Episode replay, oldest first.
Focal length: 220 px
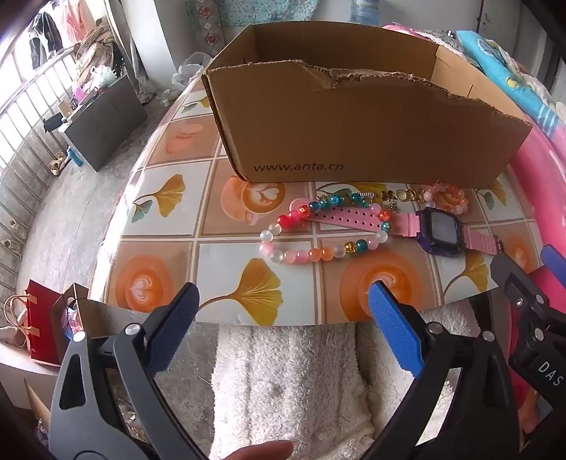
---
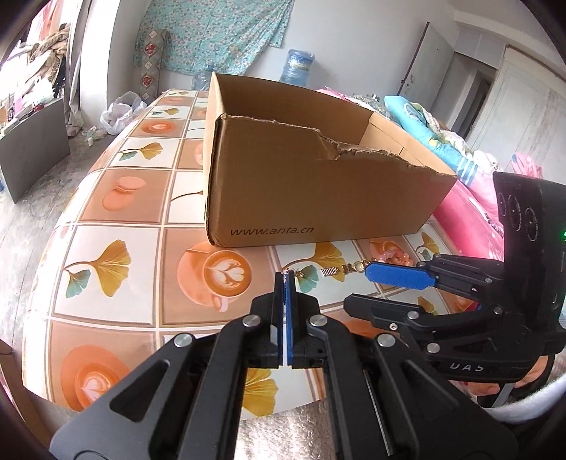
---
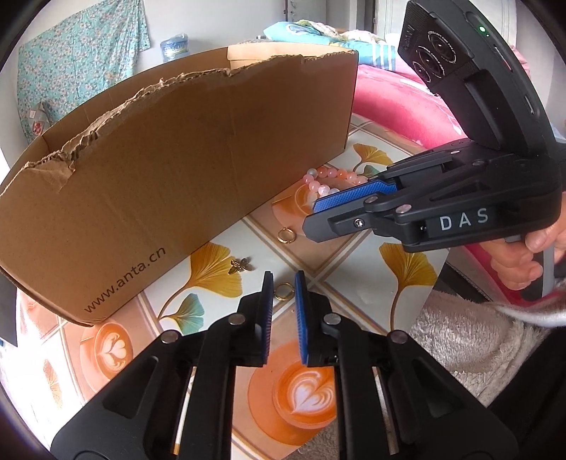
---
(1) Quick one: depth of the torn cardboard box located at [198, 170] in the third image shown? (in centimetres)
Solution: 10.9 cm
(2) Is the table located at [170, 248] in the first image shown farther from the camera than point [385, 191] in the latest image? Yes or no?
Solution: yes
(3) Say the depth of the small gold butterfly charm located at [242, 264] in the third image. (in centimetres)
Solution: 13.8 cm
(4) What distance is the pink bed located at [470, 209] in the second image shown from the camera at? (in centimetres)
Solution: 38.9 cm
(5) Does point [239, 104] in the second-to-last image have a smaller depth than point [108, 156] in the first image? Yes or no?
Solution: yes
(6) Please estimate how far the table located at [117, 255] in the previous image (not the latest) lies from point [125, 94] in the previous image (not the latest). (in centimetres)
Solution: 179.8 cm
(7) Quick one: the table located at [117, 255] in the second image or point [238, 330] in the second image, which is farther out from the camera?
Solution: the table located at [117, 255] in the second image
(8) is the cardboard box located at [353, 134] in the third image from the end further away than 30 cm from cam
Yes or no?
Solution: no
